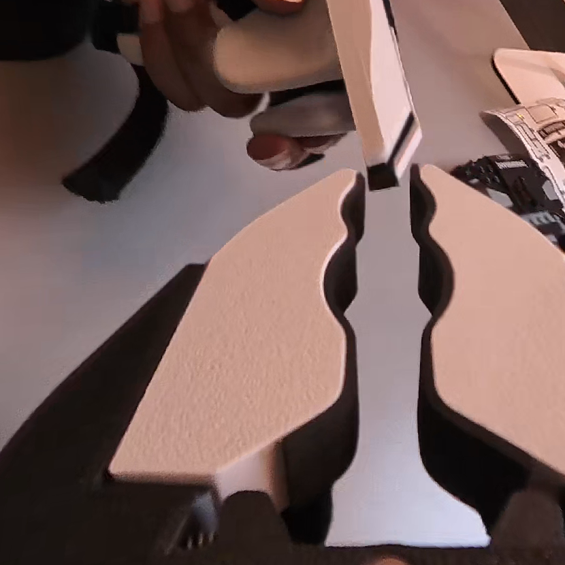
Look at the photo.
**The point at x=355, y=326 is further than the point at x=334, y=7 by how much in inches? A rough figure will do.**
5 in

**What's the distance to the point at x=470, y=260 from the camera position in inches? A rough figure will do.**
4 in

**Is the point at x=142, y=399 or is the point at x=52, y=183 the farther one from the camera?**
the point at x=52, y=183

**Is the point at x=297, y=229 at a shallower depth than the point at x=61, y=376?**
yes

